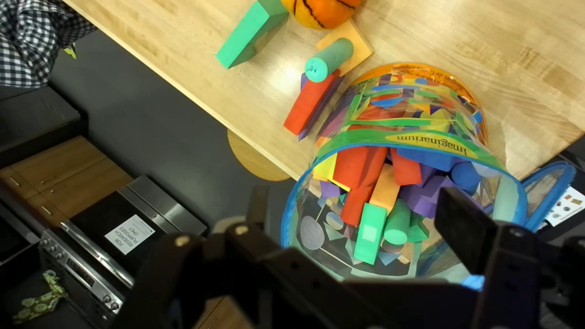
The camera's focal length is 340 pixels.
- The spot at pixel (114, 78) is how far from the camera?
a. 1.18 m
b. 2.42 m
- b.
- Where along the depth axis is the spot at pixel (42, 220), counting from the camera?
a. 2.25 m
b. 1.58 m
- a.
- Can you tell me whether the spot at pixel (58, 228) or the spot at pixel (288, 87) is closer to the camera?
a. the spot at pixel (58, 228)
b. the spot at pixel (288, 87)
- b.
